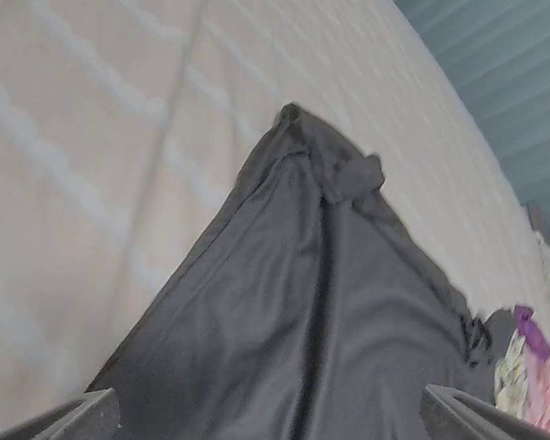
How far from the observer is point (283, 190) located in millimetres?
277

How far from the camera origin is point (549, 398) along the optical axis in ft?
1.573

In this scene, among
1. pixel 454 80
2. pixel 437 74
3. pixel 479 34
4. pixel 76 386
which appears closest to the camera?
pixel 76 386

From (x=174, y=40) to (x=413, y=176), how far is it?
391mm

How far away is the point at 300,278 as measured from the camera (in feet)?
0.852

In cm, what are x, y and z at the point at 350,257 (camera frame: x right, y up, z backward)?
(7.3, -3.5, -31.2)

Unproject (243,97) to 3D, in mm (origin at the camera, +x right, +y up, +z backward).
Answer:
(-28, 113, -295)

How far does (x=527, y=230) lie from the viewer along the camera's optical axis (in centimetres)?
116.6

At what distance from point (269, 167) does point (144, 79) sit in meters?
0.122

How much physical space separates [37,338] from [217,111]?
20.8 cm

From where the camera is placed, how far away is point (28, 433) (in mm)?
57

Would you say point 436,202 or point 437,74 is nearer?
point 436,202

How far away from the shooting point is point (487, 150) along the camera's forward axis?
3.558ft

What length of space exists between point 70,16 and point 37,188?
150 mm

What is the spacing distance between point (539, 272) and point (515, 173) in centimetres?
59.7

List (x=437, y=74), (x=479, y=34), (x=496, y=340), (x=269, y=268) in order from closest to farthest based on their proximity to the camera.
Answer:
(x=269, y=268)
(x=496, y=340)
(x=437, y=74)
(x=479, y=34)

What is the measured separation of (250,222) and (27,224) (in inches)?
5.76

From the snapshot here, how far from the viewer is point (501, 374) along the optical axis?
49.9 cm

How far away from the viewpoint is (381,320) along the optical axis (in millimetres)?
314

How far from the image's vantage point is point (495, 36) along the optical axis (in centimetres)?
112.5

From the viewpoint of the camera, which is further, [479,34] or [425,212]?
[479,34]

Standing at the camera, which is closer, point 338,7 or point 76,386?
point 76,386

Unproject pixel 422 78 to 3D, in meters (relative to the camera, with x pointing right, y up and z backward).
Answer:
(0.377, 0.363, -0.774)
